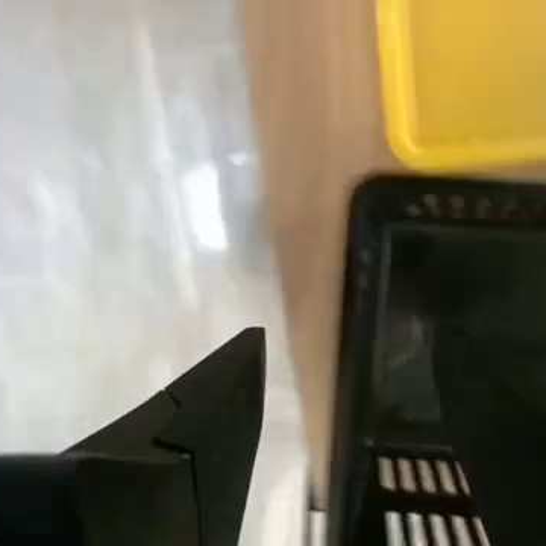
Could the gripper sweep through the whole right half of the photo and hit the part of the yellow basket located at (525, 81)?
yes
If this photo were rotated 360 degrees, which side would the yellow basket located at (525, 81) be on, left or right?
right
